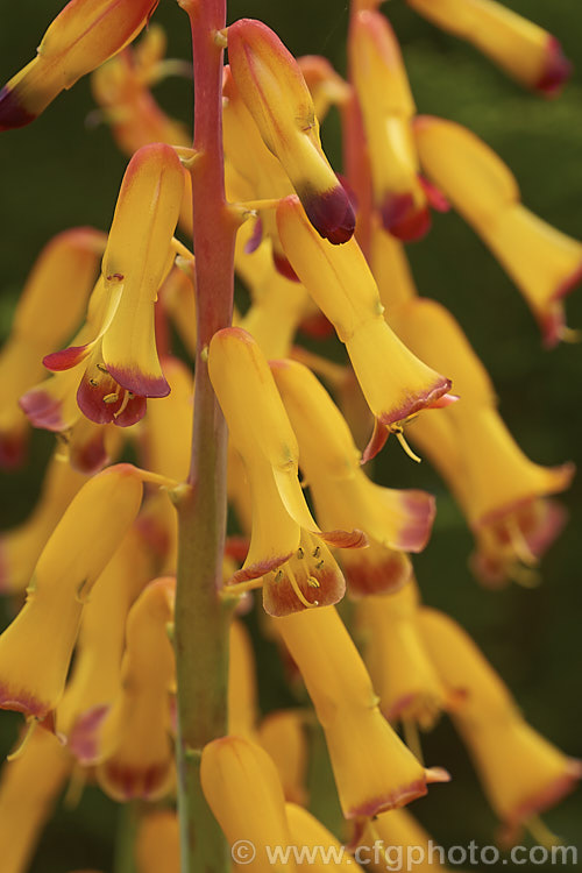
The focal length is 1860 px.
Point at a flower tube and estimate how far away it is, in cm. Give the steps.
Position in the image: (274, 483)
Edge pixels: (229, 329), (309, 607)
Apparent size = √((309 - 229)² + (607 - 329)²) = 289 px
Physical size ≈ 3.1 cm
Depth = focal length × physical size / apparent size = 1860 × 3.1 / 289 = 20.0 cm
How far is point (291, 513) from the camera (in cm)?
19.8
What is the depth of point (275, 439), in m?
0.202
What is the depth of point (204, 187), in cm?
20.4
